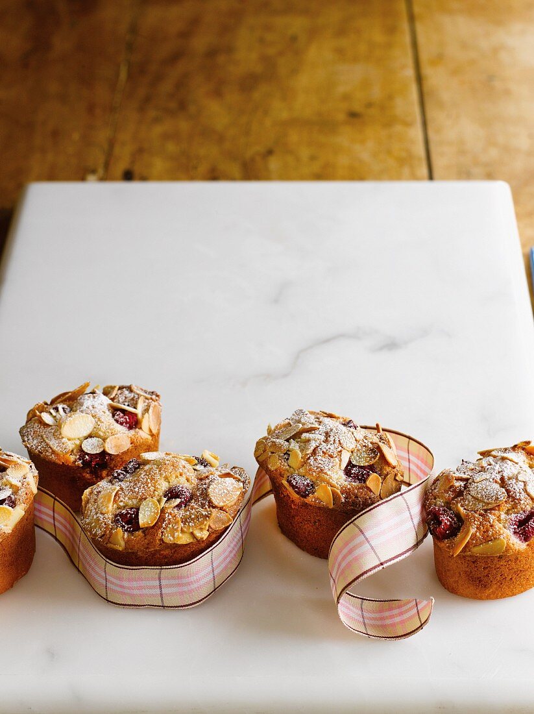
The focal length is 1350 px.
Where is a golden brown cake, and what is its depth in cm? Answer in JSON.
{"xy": [163, 508], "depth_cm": 65.1}
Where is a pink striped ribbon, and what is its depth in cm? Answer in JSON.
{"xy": [226, 555], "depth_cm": 66.6}
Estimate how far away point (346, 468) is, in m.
0.67
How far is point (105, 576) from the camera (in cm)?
65.7
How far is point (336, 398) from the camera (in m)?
0.78
